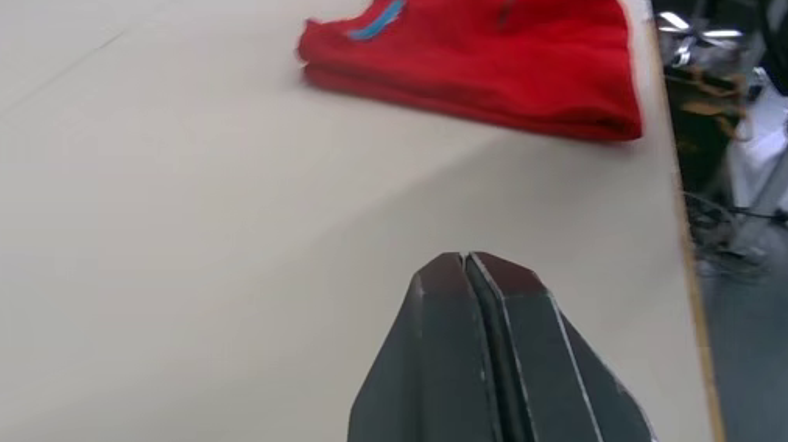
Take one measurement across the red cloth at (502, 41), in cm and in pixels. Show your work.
Real size ≈ 23.5 cm
Edges: (301, 41), (626, 41)
Size in the image = 626 - 301 = 325 px
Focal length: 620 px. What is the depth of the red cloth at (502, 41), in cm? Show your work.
Distance = focal length × real size / size in the image = 620 × 23.5 / 325 = 44.8 cm
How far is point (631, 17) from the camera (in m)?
0.529
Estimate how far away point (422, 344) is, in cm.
6.9
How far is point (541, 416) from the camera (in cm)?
6.1
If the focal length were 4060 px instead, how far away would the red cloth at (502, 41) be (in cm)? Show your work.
Distance = focal length × real size / size in the image = 4060 × 23.5 / 325 = 293.6 cm
